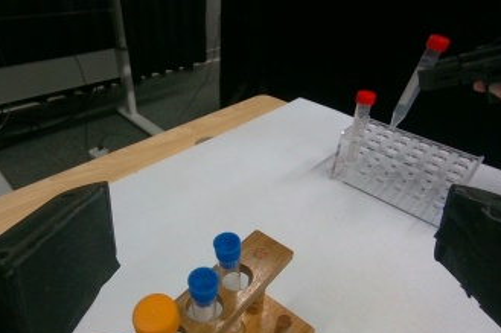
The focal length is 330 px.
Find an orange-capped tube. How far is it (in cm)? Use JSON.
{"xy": [154, 315], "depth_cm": 15.4}
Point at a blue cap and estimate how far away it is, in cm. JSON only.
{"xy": [204, 277], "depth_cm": 17.6}
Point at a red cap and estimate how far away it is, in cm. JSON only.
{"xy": [437, 43], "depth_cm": 35.6}
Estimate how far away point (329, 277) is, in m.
0.331
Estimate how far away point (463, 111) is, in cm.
88.8
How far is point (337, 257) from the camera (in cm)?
35.2
